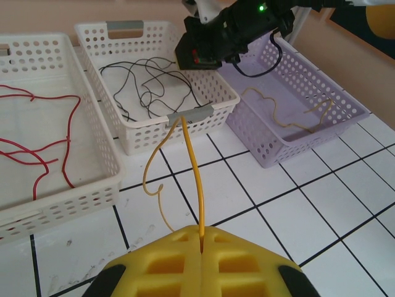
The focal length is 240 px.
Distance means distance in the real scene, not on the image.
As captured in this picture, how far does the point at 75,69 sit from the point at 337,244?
0.51 m

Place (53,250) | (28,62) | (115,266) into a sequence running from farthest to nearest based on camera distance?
(28,62), (53,250), (115,266)

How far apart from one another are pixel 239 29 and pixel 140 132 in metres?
0.20

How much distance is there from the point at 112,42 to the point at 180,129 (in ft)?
0.90

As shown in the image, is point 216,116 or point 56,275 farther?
point 216,116

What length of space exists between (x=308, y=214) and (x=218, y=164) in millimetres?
168

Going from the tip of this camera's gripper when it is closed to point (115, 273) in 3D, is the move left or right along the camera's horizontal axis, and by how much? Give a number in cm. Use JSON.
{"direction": "left", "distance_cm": 2.2}

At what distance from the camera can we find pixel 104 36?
1.647 feet

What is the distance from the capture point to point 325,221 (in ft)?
1.30

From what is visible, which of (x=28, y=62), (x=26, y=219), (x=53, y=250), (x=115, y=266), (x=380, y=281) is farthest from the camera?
(x=28, y=62)

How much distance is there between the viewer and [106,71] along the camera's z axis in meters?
0.52

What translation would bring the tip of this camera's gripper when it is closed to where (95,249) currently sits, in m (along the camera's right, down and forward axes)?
(-0.125, 0.088, 0.203)

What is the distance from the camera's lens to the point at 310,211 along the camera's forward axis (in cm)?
40.2

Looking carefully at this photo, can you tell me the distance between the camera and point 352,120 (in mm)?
460

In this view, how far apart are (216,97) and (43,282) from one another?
15.00 inches

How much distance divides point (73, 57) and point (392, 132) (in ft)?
2.42

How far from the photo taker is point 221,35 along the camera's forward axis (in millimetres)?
338

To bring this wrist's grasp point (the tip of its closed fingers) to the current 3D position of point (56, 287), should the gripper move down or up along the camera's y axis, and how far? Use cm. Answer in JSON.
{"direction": "down", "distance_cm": 11.7}

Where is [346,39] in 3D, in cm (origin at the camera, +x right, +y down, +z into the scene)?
(44.9, -32.8, 72.2)

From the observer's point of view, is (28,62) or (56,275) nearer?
(56,275)

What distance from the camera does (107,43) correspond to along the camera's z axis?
0.51 m

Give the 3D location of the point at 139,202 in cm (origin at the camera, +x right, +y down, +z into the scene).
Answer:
(-8.1, 7.5, 34.9)

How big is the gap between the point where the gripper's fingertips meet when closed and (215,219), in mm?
273

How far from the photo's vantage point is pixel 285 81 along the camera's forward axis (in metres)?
0.63

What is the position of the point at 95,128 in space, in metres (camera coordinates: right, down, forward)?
(-0.153, -0.032, 0.368)

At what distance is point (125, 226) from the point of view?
1.061ft
